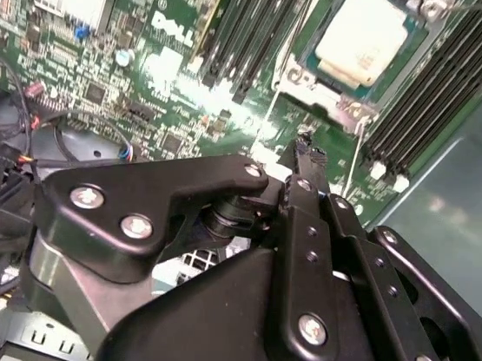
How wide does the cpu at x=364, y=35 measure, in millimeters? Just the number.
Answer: 42
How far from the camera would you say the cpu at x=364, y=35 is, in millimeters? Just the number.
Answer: 196
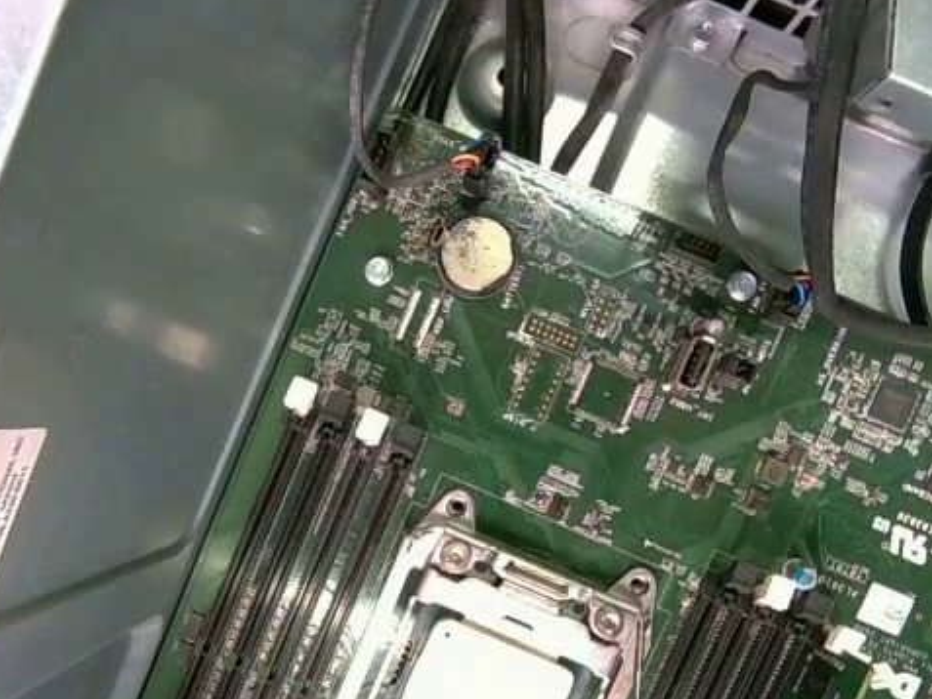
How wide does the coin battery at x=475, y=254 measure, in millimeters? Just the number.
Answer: 20
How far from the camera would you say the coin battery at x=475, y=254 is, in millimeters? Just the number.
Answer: 210
